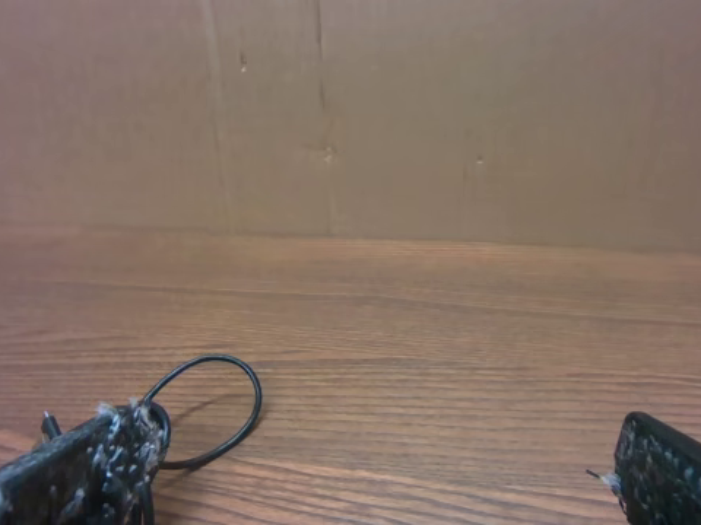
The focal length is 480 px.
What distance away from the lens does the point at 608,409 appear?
33.8cm

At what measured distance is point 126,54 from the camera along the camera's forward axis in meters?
0.61

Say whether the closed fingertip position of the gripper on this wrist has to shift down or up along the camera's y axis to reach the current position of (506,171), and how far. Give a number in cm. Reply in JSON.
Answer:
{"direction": "up", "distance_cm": 14.8}

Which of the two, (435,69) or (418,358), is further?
(435,69)

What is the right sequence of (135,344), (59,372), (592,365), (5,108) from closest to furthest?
(592,365), (59,372), (135,344), (5,108)

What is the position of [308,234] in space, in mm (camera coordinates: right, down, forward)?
(-56, -40, 665)

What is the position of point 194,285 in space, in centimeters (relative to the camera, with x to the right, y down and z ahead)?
(-17.4, 2.5, 55.2)

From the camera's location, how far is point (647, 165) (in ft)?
1.75

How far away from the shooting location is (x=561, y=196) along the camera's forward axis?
1.871 feet

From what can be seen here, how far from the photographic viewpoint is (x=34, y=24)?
0.62m

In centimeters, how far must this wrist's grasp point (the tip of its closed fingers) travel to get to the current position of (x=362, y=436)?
25.4

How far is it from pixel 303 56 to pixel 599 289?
0.43 metres

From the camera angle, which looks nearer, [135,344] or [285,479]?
[285,479]

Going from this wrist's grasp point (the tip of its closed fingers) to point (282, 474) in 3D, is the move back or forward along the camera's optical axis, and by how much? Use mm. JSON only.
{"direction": "forward", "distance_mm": 214}

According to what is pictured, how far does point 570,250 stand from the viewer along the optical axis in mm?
582

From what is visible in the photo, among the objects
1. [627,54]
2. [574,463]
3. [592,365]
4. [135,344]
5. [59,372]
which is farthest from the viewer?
[627,54]

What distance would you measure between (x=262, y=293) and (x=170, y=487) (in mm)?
245

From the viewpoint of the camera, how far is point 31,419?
37.0cm

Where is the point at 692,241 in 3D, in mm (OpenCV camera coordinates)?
(430, -27, 558)

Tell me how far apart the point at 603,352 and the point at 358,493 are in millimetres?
250

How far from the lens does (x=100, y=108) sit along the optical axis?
2.138 ft

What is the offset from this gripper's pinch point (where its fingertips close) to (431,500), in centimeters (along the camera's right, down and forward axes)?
(4.2, 11.0, 18.9)

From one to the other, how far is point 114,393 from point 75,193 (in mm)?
438

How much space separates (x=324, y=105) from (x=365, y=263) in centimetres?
20.1

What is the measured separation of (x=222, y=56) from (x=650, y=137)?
52.0 centimetres

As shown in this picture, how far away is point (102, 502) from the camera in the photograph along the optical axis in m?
0.08
